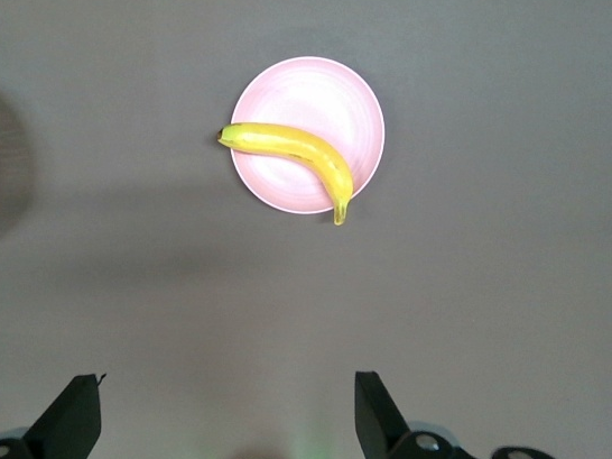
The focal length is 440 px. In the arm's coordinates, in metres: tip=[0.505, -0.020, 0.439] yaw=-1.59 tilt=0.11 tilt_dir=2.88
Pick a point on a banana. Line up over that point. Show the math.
Banana: at (255, 137)
Going straight down, the gripper lands at: (253, 194)
Gap right in the image ~ 0.004 m
Gap up in the image ~ 0.078 m
Image right, in the arm's axes = (cos(yaw), sin(yaw)) = (cos(-1.59), sin(-1.59)) = (-0.019, -1.000)
Image up, in the arm's axes = (-sin(yaw), cos(yaw)) = (1.000, -0.019)
Move = gap right * image right + gap up * image up = 0.004 * (-0.019, -1.000) + 0.078 * (1.000, -0.019) = (0.078, -0.005) m
Target = tip + move = (0.505, -0.020) + (0.078, -0.005) = (0.583, -0.025) m
Length of the move = sqrt(0.078**2 + (-0.005)**2) = 0.078 m
Lined up already (within 0.02 m)? 0.078 >= 0.02, so no
